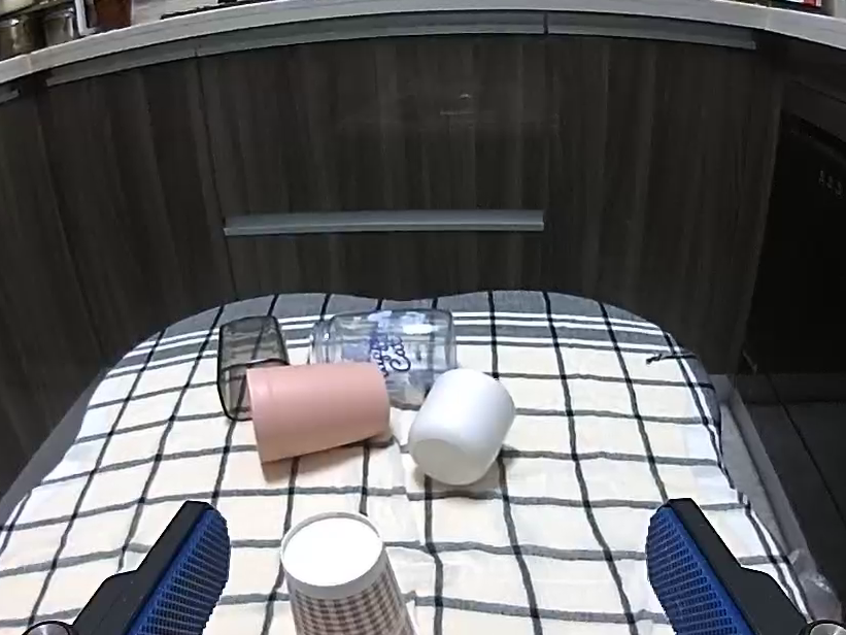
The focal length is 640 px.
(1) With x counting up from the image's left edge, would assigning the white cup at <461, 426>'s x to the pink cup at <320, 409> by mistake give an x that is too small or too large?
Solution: Too large
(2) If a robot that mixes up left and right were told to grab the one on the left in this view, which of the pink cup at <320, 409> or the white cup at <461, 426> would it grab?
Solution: The white cup
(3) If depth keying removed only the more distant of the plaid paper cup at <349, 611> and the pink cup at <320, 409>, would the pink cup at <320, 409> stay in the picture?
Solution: No
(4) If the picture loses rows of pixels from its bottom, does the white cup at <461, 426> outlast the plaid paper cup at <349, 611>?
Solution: Yes
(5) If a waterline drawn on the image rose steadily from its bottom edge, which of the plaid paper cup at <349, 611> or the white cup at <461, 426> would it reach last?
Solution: The white cup
